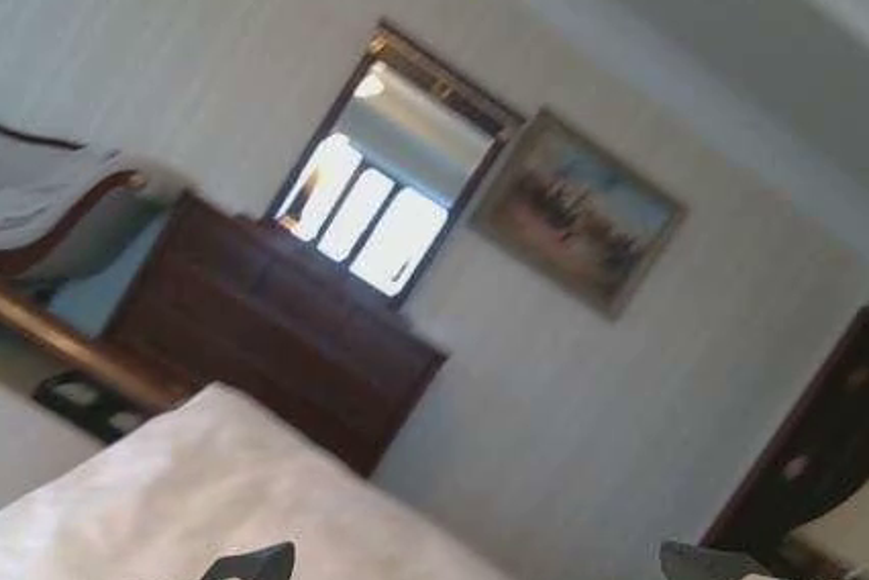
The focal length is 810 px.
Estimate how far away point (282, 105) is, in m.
3.39
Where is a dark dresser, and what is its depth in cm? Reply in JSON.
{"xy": [272, 344], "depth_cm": 306.0}
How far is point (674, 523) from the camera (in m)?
3.81
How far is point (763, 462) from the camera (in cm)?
370.1
